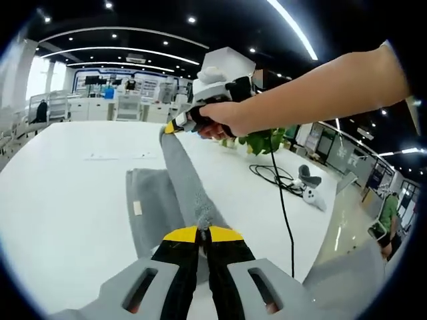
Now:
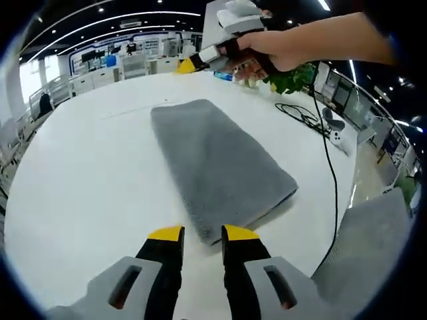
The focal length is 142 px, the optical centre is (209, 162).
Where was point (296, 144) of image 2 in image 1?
[263, 208]
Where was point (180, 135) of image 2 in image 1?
[149, 195]
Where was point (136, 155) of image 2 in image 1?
[108, 205]
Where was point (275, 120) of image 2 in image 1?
[246, 183]
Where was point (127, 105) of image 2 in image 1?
[110, 150]
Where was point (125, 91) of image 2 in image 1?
[112, 134]
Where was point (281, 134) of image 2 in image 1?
[248, 198]
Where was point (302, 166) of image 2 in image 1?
[265, 230]
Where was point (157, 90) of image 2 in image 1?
[140, 141]
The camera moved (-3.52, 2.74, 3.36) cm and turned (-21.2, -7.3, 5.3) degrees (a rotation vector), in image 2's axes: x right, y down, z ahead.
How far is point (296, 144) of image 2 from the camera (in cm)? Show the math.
Same point in image 1: (263, 208)
Lens distortion: too large to triangulate
Estimated depth ≈ 35.2 cm
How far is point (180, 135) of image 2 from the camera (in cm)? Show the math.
Same point in image 1: (149, 195)
Lens distortion: too large to triangulate
Estimated depth ≈ 29.8 cm
